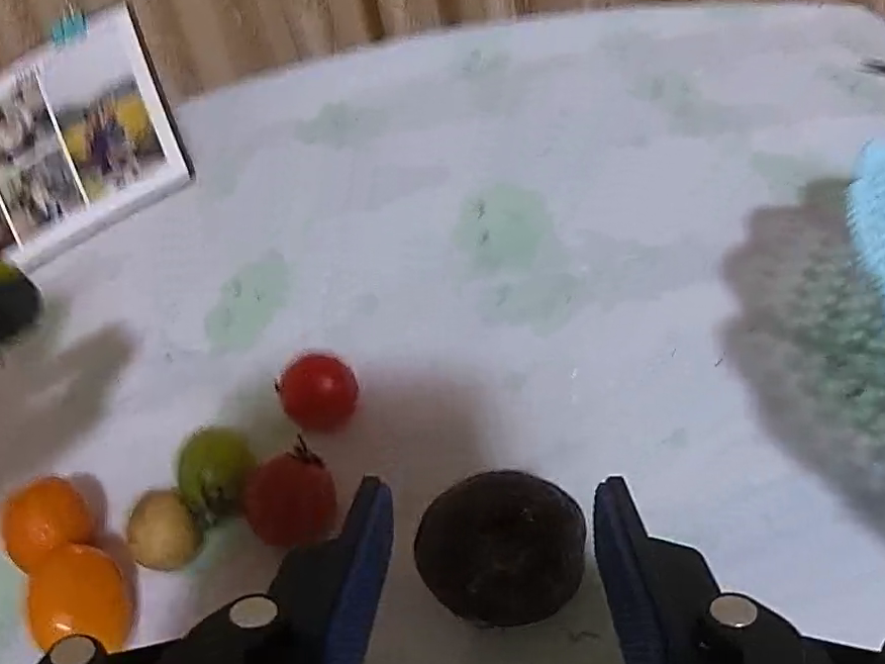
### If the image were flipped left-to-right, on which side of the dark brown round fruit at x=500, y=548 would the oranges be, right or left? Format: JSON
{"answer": "right"}

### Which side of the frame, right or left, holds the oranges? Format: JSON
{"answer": "left"}

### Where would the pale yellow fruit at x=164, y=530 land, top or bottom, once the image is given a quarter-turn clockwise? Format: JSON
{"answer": "top"}

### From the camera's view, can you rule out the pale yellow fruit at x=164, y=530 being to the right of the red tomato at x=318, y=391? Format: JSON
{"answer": "yes"}

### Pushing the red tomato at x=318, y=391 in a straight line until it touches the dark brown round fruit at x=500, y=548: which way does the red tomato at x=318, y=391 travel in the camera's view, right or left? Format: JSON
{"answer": "right"}

